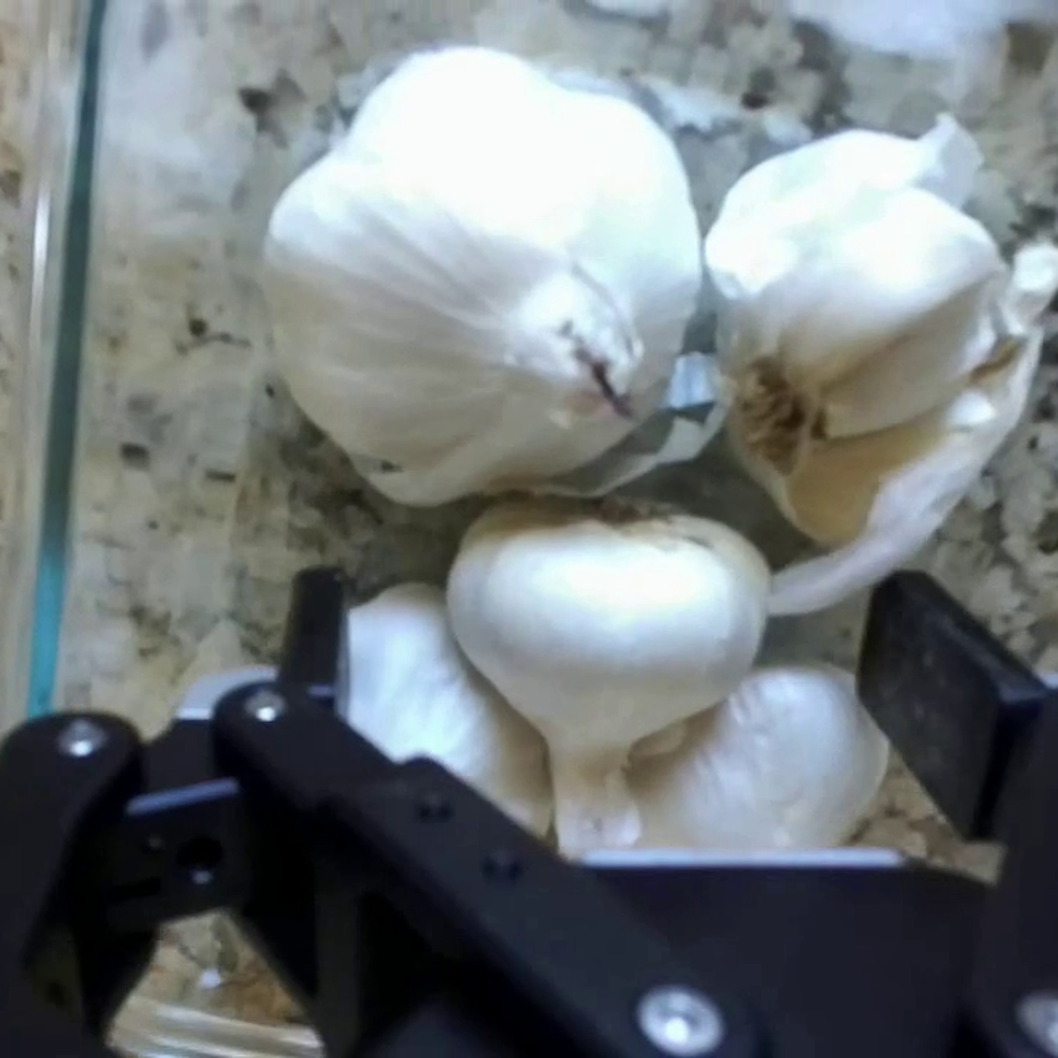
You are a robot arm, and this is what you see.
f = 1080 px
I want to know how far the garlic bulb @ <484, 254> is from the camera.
5.2 inches.
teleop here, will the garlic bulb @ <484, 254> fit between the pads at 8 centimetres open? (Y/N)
Y.
